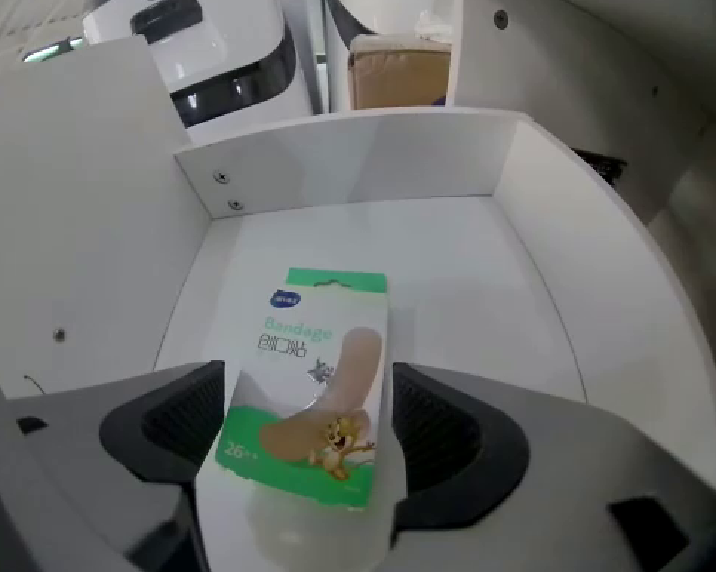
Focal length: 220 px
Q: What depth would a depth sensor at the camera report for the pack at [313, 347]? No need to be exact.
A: It's about 92 millimeters away.
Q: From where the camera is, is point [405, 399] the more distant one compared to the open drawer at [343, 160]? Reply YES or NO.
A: NO
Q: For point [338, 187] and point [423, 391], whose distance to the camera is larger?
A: That's point [338, 187].
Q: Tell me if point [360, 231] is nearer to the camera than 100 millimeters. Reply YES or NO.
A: NO
